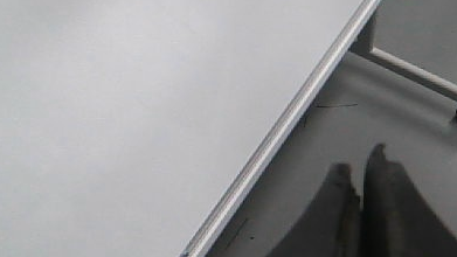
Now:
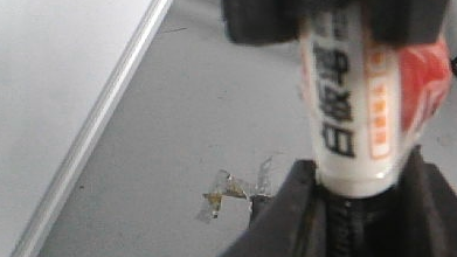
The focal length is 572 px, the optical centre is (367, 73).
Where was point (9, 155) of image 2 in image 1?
[209, 145]
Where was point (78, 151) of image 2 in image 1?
[260, 156]
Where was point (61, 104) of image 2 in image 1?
[253, 112]
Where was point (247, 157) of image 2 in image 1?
hidden
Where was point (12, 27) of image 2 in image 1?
[228, 41]
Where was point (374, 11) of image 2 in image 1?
moved
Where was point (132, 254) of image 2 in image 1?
out of view
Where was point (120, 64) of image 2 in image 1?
[302, 90]
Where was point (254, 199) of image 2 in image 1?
out of view
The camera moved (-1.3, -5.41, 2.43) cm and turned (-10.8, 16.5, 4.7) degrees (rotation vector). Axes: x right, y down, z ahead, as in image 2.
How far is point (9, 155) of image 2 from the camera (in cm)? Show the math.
Same point in image 1: (209, 145)
Lens distortion: small
Corrected for the turn = (209, 145) rotated by (10.8, -16.5, -4.7) degrees = (16, 60)
Parallax in y = 60 - 155 = -95 px
Pixels from centre = 60 - 73 = -13 px
Depth = (focal length * move down - pixels from centre * move ahead) / parallax = (572 * (-5.41) - (-13) * 2.43) / (-95) = (-3094.52 - (-31.59)) / (-95) = -3062.93 / (-95) = 32.2 cm
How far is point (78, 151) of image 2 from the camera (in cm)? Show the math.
Same point in image 1: (260, 156)
Lens distortion: small
Corrected for the turn = (260, 156) rotated by (10.8, -16.5, -4.7) degrees = (80, 66)
Parallax in y = 66 - 151 = -85 px
Pixels from centre = 66 - 73 = -7 px
Depth = (focal length * move down - pixels from centre * move ahead) / parallax = (572 * (-5.41) - (-7) * 2.43) / (-85) = (-3094.52 - (-17.01)) / (-85) = -3077.51 / (-85) = 36.2 cm
